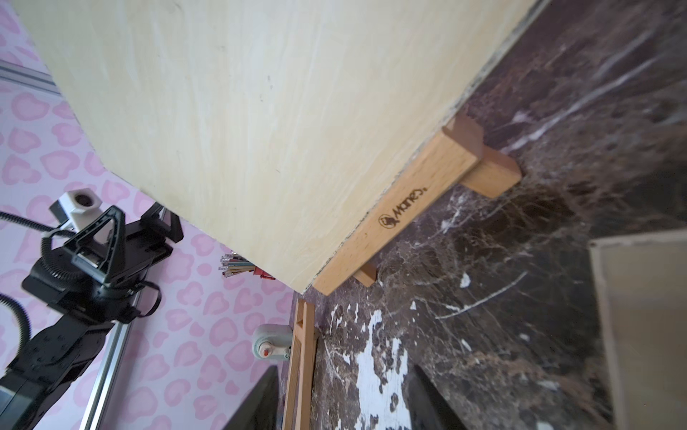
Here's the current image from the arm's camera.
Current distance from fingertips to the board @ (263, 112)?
130 millimeters
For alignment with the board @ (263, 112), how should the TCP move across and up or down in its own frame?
left 49 millimeters; up 75 millimeters
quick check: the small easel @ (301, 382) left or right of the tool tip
left
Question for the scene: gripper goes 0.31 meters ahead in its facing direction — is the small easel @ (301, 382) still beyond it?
no
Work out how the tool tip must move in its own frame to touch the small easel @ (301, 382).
left 58 millimeters; down 264 millimeters; forward 145 millimeters
